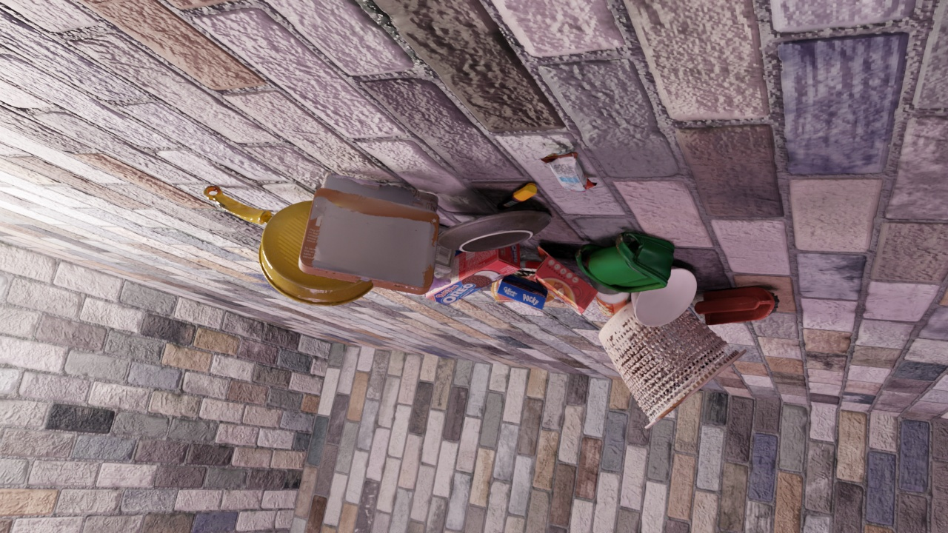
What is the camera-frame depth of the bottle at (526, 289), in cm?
138.9
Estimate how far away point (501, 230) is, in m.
1.003
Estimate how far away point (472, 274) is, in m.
1.190
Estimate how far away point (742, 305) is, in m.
1.178
